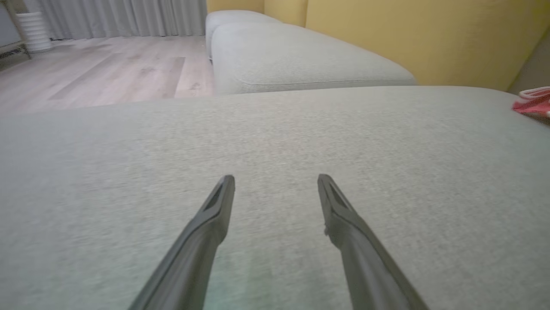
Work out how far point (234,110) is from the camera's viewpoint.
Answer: 247 mm
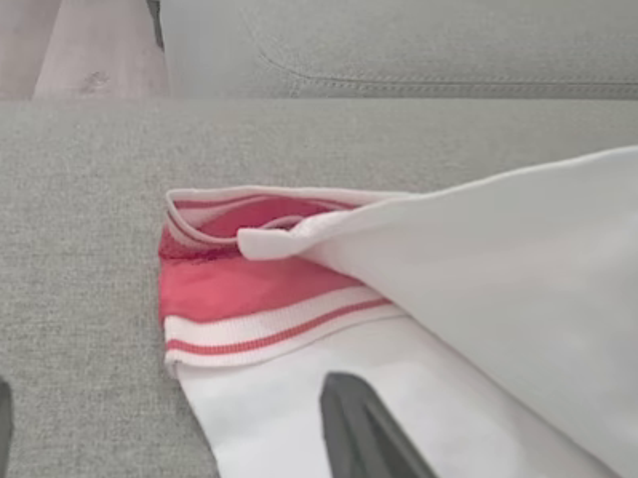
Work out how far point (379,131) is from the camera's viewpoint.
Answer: 376 mm
